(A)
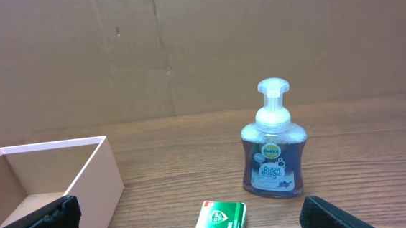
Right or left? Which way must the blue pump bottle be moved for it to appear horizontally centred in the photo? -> left
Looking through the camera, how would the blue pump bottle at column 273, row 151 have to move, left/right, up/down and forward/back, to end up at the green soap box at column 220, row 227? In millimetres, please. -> left: 68 mm; down: 83 mm; back: 24 mm
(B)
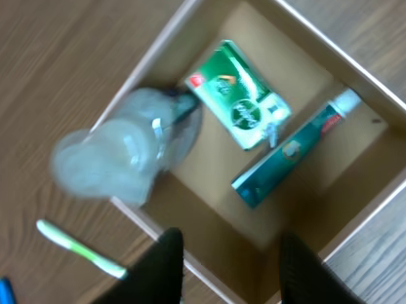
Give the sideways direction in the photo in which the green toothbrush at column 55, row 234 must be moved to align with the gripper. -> right
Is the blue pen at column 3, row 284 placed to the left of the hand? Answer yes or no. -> yes
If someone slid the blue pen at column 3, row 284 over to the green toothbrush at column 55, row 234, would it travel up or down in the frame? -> up
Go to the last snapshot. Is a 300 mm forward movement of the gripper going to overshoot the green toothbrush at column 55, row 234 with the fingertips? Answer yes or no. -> yes
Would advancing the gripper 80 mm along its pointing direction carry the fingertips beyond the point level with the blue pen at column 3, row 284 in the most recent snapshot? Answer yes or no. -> no
